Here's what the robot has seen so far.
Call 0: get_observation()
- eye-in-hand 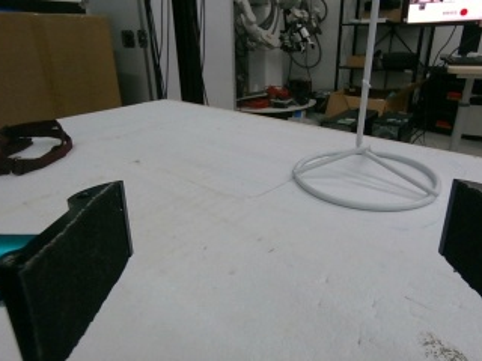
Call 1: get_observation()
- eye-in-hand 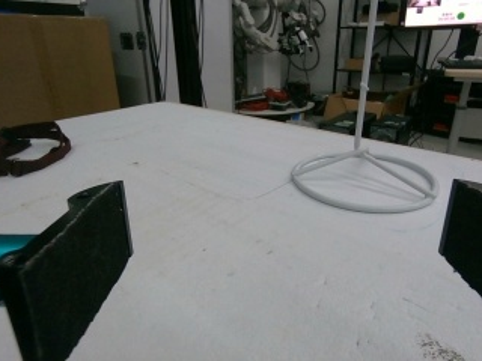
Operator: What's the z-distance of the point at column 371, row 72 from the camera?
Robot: 2.86 meters
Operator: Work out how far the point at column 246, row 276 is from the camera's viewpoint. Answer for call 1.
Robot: 0.20 meters
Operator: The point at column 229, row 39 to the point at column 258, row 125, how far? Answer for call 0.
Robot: 2.30 meters
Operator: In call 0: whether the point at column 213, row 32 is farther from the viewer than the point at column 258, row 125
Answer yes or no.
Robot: Yes
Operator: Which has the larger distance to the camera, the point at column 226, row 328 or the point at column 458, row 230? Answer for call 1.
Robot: The point at column 226, row 328
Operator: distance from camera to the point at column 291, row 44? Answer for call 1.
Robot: 3.05 meters
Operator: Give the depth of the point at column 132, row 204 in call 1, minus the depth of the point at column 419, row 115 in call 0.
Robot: -2.34 meters
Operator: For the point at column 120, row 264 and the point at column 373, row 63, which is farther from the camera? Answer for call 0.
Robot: The point at column 373, row 63
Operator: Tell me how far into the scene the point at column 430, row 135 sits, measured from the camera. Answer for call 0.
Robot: 2.51 meters
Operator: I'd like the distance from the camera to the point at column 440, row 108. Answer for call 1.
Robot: 2.49 meters
